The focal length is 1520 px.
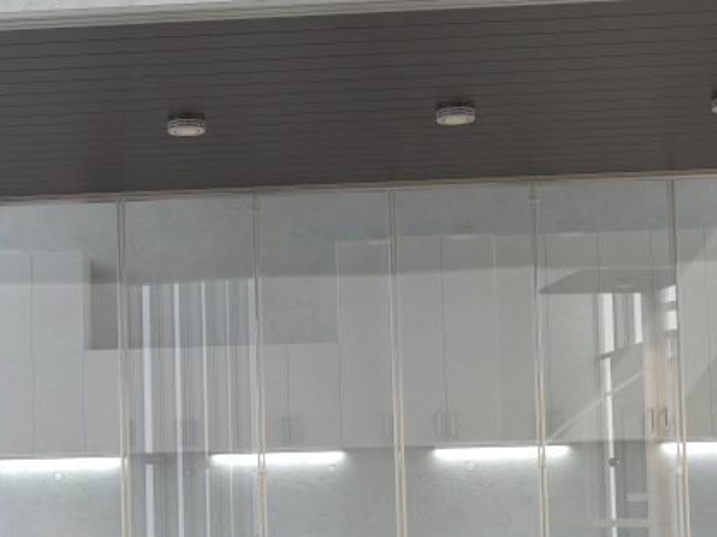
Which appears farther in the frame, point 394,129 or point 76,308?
point 76,308

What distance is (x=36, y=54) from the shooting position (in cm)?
519

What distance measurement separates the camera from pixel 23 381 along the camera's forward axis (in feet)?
24.0

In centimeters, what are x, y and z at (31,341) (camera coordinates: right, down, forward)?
(-160, 35, 736)

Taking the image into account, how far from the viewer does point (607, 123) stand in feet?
21.3

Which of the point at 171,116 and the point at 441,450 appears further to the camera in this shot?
the point at 441,450

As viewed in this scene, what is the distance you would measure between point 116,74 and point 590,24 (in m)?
1.65

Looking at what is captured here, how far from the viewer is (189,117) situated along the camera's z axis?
6.10 meters

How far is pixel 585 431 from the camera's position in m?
7.32

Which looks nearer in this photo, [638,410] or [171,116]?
[171,116]

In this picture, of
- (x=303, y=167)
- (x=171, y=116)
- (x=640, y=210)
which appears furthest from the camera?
(x=640, y=210)

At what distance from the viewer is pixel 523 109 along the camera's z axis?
20.3ft

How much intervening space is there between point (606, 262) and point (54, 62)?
125 inches

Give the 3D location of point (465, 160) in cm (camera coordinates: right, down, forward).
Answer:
(48, -48, 706)

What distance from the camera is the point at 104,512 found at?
7268mm

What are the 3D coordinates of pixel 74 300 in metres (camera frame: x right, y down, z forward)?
(-1.39, 0.15, 7.42)

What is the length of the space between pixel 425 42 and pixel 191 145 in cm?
161

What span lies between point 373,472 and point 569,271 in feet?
4.40

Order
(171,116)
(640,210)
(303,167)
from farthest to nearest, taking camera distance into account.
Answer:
(640,210) → (303,167) → (171,116)

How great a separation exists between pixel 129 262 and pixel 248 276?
1.95 feet

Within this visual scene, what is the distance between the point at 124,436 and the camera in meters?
7.33

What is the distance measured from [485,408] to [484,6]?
2871mm

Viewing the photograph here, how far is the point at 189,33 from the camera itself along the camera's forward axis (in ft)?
16.6
